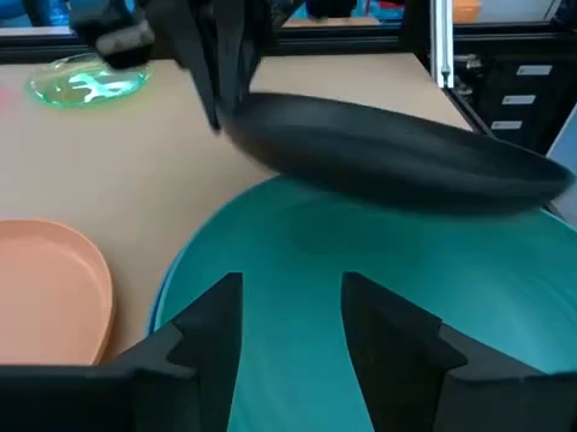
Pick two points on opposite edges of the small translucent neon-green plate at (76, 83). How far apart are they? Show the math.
Real size ≈ 15.1 cm
Opposite edges: (27, 89), (148, 69)
Size in the image = √((148 - 27)² + (89 - 69)²) = 123 px
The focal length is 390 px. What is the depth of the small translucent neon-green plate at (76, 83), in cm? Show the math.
Depth = focal length · real size / size in the image = 390 · 15.1 / 123 = 47.9 cm
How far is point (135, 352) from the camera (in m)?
0.063
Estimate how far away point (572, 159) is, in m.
1.757
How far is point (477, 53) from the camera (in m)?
0.541
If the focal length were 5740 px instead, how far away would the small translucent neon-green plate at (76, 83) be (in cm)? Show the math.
Depth = focal length · real size / size in the image = 5740 · 15.1 / 123 = 704.7 cm
